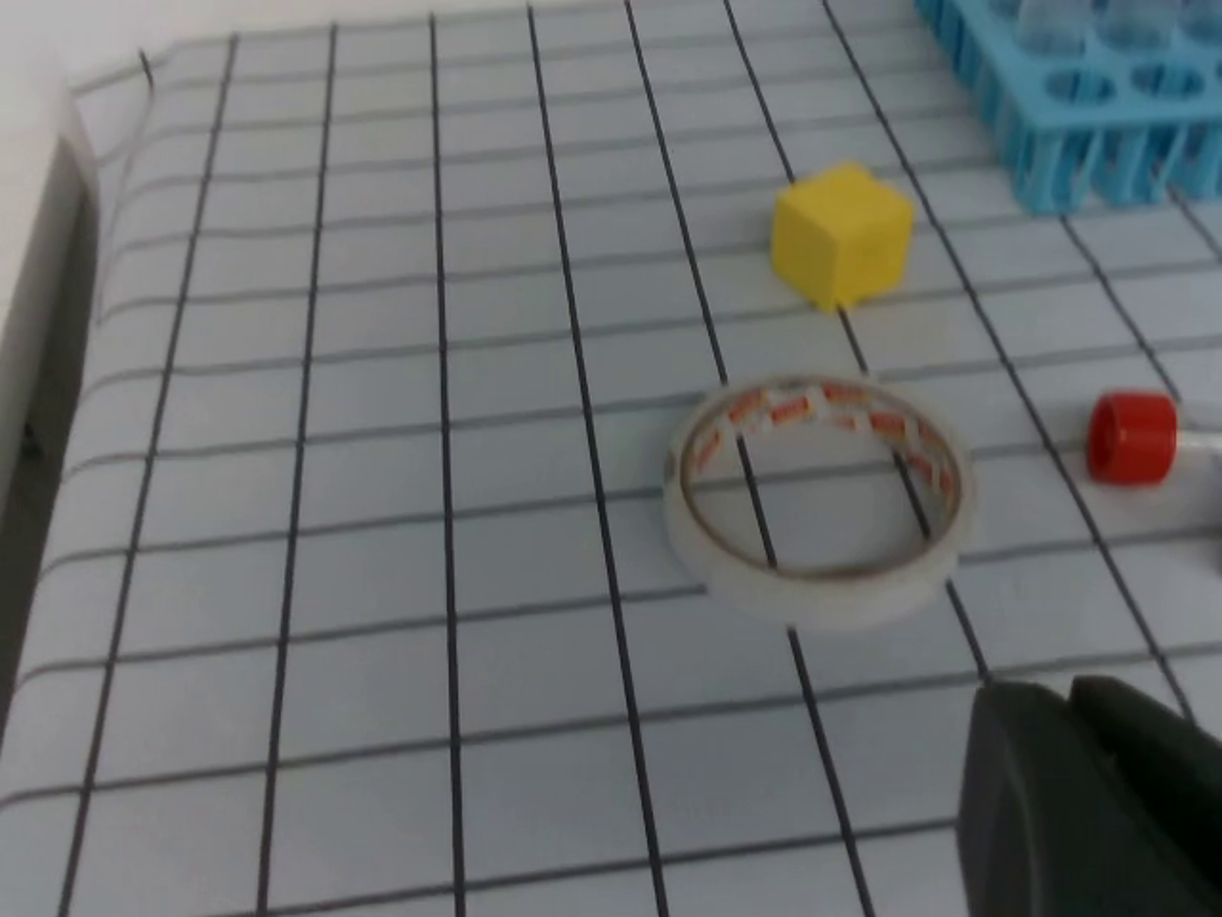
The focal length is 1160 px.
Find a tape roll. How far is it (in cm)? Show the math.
Location: (871, 593)
Edge pixels: (665, 487), (973, 517)
Size in the image = sqrt((973 - 665)^2 + (517 - 487)^2) = 309 px
Actual size ≈ 9.3 cm
Depth = focal length * actual size / size in the image = 1160 * 9.3 / 309 = 34.9 cm
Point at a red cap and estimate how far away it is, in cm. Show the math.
Location: (1131, 440)
Edge pixels: (1132, 392), (1132, 484)
Size in the image = 484 - 392 = 92 px
Actual size ≈ 2.9 cm
Depth = focal length * actual size / size in the image = 1160 * 2.9 / 92 = 36.6 cm
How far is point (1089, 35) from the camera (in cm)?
46.2
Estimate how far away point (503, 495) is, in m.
0.39
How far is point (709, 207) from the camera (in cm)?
49.6
